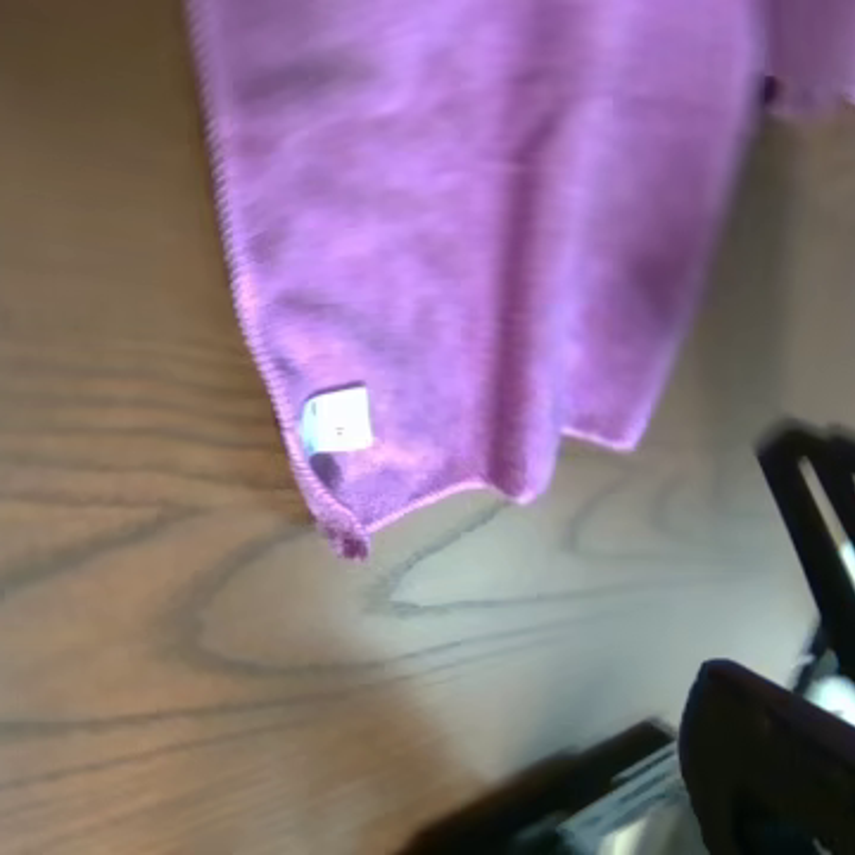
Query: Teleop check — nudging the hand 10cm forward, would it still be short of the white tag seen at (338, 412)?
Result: yes
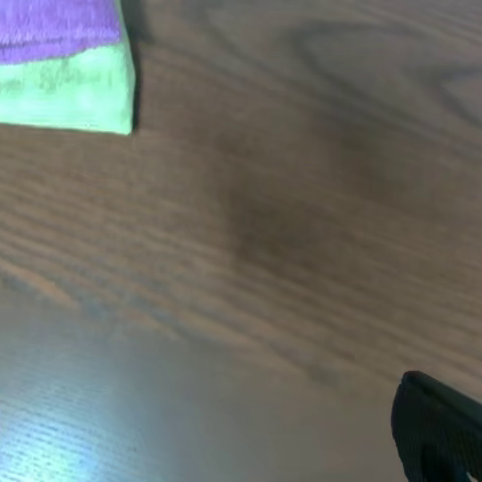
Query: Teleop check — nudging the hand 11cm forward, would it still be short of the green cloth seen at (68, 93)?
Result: yes
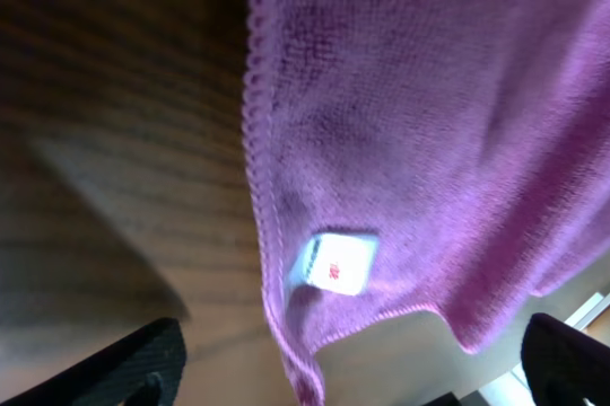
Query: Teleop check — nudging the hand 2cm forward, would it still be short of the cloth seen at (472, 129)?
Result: yes
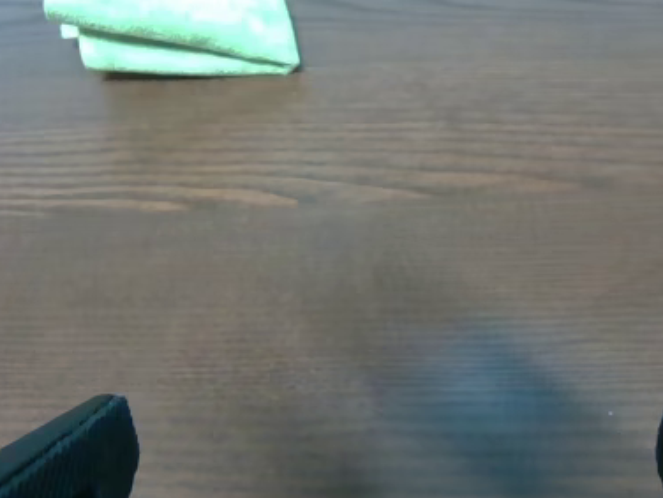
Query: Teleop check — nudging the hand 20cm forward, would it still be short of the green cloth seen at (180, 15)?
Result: yes
